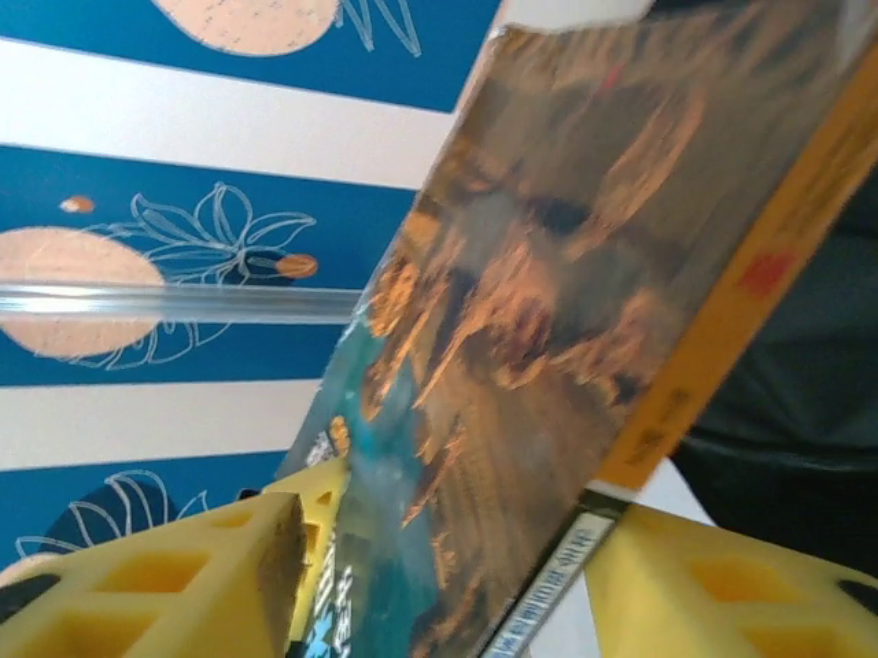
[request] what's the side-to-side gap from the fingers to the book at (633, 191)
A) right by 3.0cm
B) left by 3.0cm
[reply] A
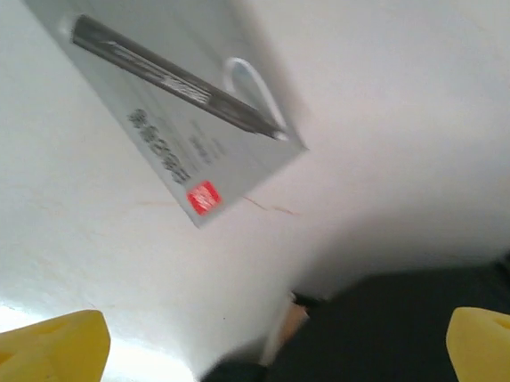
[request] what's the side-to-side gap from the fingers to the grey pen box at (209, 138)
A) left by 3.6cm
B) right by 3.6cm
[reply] A
